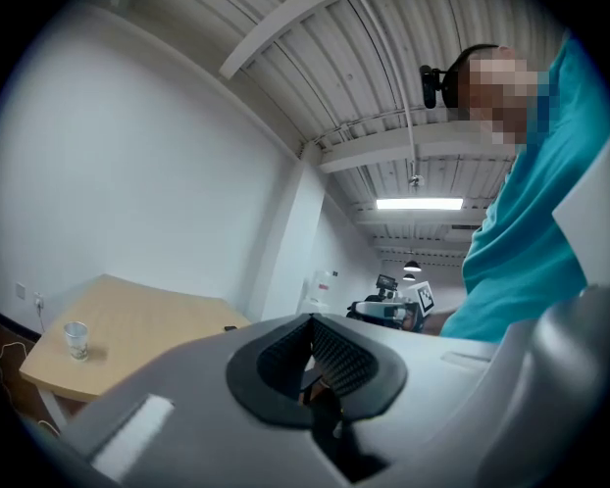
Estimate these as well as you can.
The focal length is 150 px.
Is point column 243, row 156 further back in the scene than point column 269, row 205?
no
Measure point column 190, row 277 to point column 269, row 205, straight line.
1.08 metres
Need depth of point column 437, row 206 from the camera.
1.55 metres
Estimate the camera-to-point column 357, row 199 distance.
3.03 metres
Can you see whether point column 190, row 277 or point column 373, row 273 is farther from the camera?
point column 373, row 273
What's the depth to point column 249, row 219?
1.45 metres
